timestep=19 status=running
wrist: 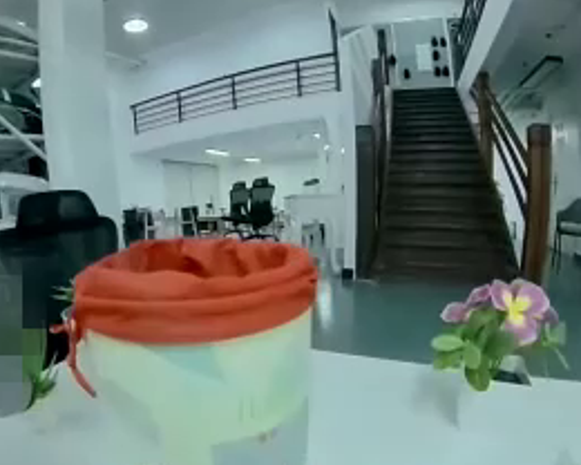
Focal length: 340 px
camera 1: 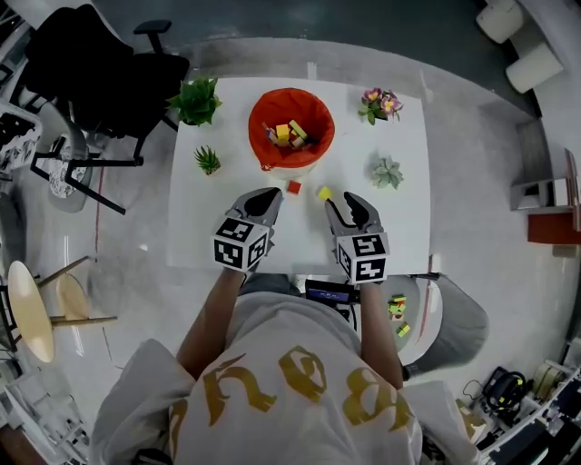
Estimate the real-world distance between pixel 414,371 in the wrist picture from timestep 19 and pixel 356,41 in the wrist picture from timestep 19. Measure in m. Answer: 3.40
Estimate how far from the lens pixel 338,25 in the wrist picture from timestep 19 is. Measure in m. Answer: 5.59
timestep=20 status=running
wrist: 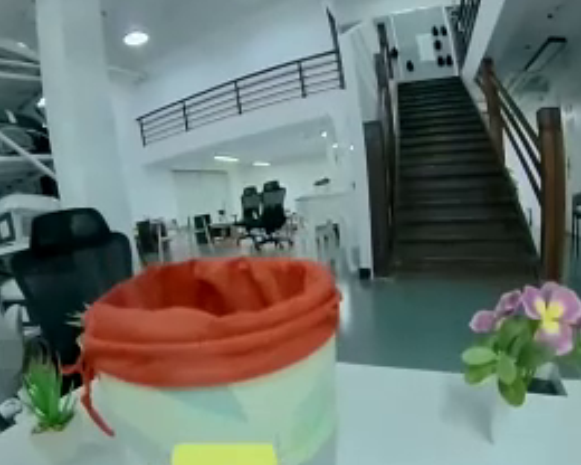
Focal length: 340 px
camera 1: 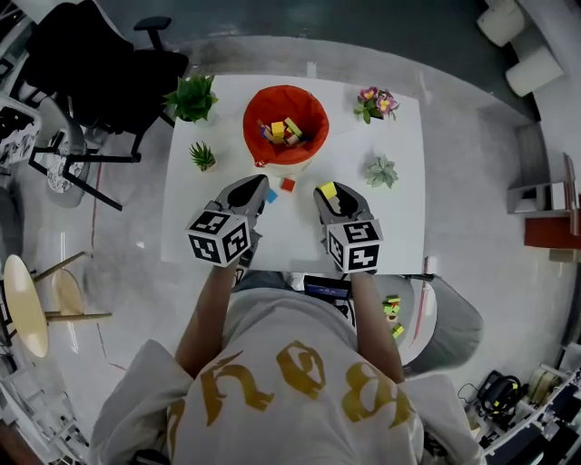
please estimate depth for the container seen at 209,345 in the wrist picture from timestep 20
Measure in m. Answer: 0.15
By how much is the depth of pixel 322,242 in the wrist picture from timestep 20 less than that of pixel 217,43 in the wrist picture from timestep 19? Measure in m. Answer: 2.45
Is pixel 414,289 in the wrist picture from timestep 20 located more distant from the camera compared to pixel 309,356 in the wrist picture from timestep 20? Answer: yes
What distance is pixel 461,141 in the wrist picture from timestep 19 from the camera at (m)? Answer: 3.98
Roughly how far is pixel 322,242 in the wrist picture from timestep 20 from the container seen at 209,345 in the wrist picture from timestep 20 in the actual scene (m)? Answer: 3.12
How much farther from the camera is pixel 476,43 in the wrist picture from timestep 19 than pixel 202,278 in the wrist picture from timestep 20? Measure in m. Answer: 3.21
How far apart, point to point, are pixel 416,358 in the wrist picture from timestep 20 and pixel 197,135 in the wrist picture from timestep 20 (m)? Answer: 5.44
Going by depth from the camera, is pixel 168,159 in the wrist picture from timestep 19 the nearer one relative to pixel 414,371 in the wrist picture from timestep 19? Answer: no
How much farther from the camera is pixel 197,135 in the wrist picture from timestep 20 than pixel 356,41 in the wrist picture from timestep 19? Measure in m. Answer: 2.77
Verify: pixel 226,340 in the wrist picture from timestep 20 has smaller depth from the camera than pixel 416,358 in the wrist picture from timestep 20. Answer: yes
